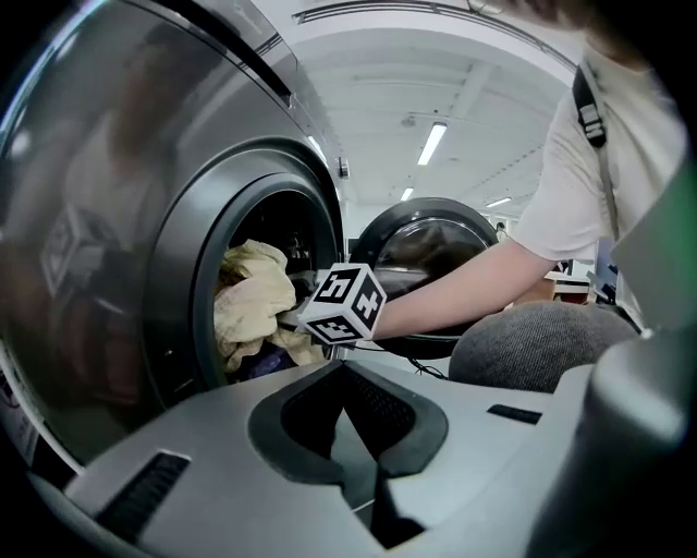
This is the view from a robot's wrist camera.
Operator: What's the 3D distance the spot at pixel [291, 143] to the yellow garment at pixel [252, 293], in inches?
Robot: About 7.6 inches, straight-line.
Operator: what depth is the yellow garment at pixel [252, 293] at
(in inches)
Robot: It's about 8.1 inches away.
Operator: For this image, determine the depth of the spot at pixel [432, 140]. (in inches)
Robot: The spot at pixel [432, 140] sits about 77.1 inches away.
